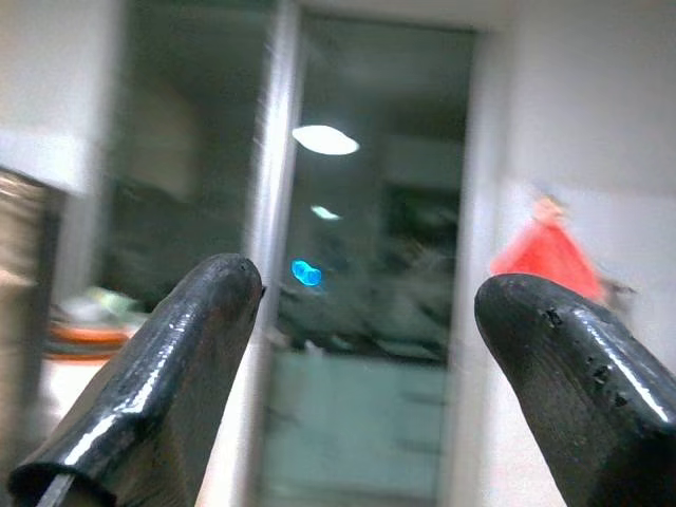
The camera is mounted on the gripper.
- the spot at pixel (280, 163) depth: 1.197 m
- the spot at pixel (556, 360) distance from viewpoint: 0.072 m
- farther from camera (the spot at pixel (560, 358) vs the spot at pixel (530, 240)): the spot at pixel (530, 240)
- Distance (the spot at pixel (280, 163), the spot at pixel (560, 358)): 1.170 m
